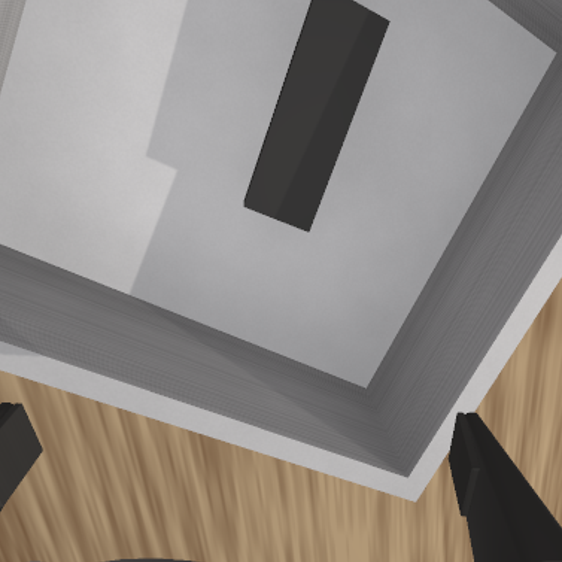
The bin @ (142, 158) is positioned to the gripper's left.
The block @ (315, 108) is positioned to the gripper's right.
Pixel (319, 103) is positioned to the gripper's right.
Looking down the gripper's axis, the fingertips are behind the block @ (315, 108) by 7.2 centimeters.
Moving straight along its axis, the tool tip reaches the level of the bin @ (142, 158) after 7.9 centimeters.
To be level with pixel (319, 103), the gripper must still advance 7.2 centimeters.
